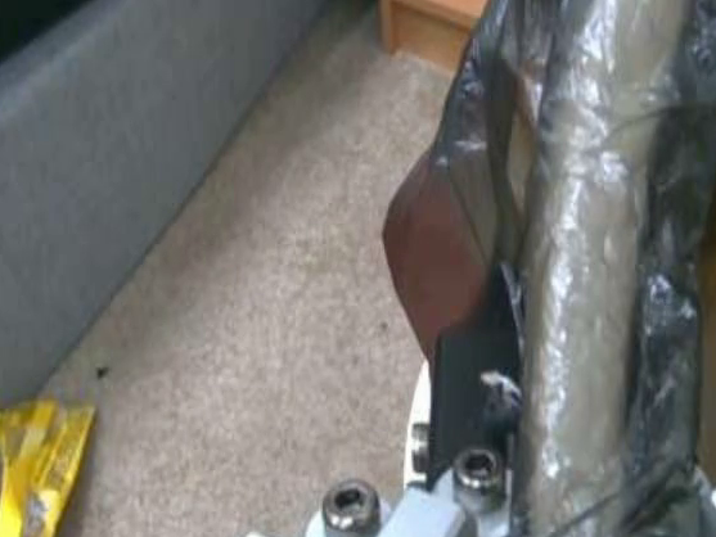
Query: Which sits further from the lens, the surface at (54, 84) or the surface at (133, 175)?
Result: the surface at (133, 175)
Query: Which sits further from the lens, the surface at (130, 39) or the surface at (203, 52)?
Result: the surface at (203, 52)
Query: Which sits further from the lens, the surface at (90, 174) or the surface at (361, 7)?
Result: the surface at (361, 7)
